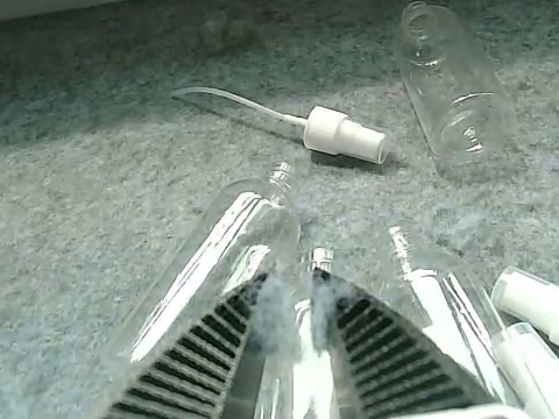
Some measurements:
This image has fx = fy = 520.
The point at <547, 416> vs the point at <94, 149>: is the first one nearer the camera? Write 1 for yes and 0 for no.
1
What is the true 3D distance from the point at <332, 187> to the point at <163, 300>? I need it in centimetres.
11.1 cm
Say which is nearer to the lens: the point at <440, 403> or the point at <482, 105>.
The point at <440, 403>
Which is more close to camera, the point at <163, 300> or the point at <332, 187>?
The point at <163, 300>
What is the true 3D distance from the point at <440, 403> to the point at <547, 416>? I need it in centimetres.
10.2 cm
